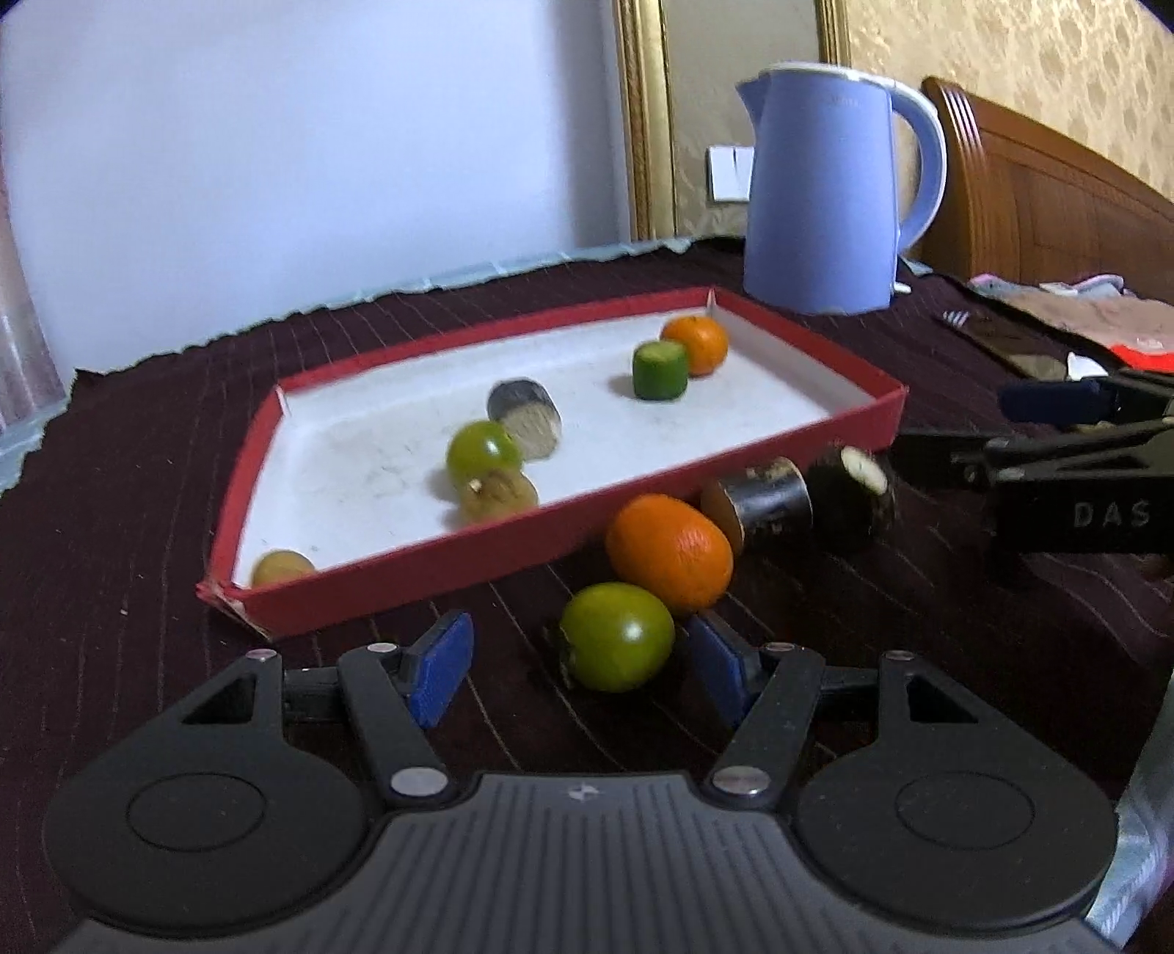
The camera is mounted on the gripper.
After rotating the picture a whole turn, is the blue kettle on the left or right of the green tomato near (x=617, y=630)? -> right
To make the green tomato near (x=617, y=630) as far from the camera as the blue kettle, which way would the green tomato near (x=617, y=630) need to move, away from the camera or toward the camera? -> away from the camera
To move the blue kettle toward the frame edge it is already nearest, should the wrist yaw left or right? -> left
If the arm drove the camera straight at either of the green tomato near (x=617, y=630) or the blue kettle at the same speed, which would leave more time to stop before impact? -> the blue kettle
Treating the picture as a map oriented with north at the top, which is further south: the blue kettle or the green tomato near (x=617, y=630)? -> the green tomato
